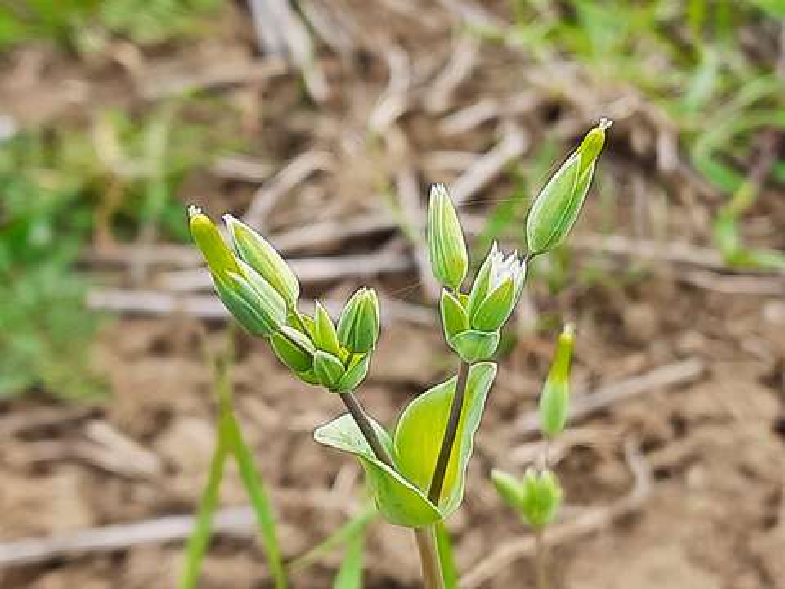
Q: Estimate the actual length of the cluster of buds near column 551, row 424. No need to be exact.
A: 2 cm
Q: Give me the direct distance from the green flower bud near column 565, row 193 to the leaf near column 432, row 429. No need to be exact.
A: 3 cm
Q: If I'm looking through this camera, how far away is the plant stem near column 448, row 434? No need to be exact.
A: 17 cm
